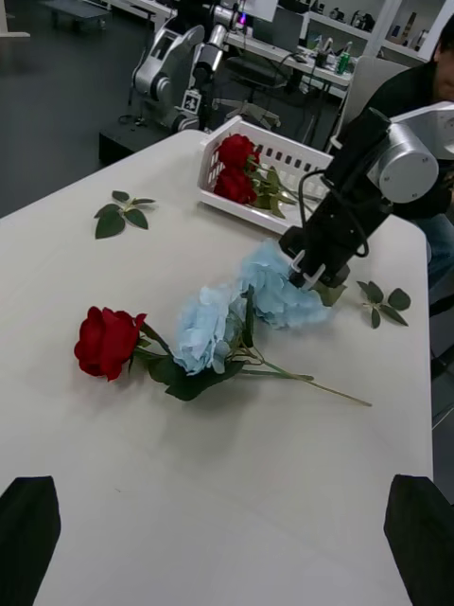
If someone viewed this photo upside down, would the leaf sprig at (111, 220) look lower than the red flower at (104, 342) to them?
yes
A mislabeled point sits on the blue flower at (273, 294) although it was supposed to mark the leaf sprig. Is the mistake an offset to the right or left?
right
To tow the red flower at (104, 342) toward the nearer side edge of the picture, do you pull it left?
yes
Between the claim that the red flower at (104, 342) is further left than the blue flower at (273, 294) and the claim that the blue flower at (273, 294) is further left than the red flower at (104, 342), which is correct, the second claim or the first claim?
the first claim
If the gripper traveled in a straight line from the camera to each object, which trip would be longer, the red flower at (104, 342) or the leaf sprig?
the leaf sprig
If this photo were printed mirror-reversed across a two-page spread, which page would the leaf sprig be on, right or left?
right
